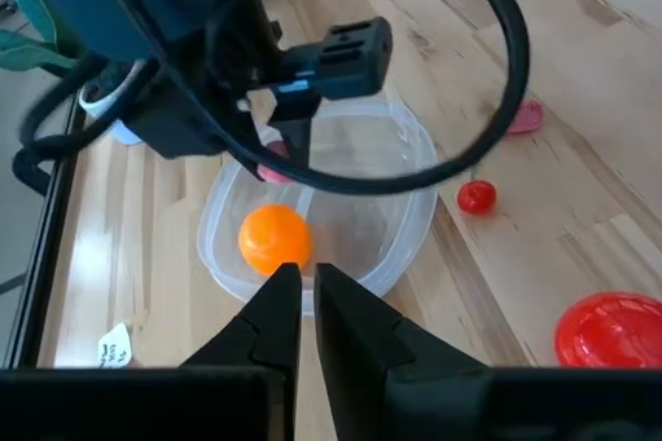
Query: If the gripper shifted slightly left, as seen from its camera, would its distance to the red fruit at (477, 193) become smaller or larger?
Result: Larger.
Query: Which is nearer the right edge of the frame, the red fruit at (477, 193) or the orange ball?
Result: The red fruit.
